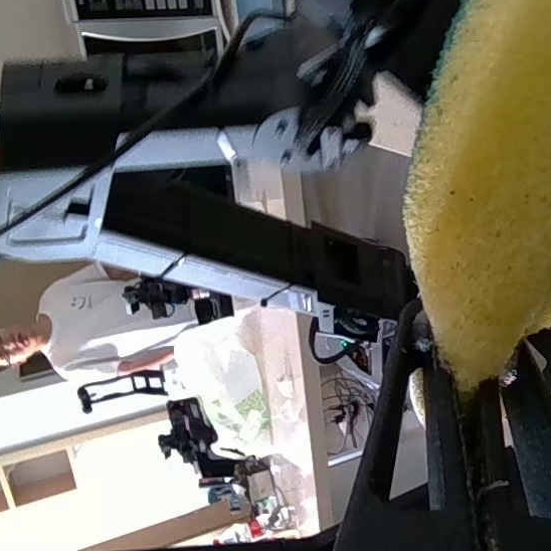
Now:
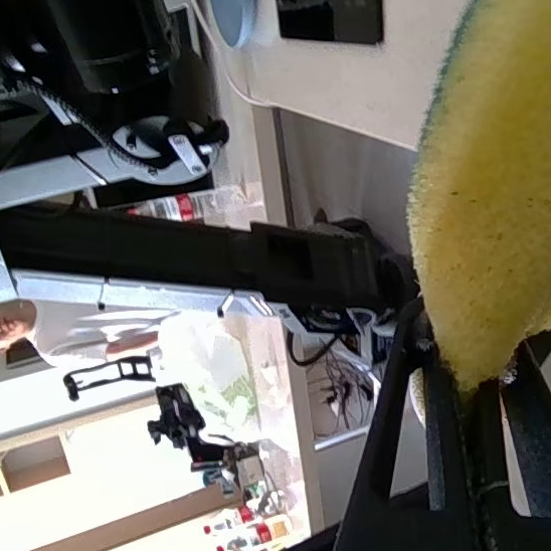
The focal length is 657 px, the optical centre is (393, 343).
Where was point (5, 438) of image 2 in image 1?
[16, 450]
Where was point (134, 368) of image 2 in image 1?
[147, 382]
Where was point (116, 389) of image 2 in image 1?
[128, 403]
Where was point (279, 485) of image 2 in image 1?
[289, 500]
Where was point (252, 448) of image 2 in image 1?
[263, 463]
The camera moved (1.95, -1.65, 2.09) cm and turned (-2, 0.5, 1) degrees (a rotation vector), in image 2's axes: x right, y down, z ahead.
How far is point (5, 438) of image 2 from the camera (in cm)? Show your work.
Same point in image 1: (16, 450)
Lens distortion: small
With the camera's turn undone = (16, 450) rotated by (2, -0.5, -1) degrees = (12, 434)
Shift in x = 12 − 5 = 7 px, too small to triangulate
Depth ≈ 315.4 cm
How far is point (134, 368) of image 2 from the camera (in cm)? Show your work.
Same point in image 1: (147, 382)
Lens distortion: small
With the camera's turn undone = (147, 382) rotated by (2, -0.5, -1) degrees = (141, 363)
Shift in x = 141 − 134 = 7 px, too small to triangulate
Depth ≈ 251.5 cm
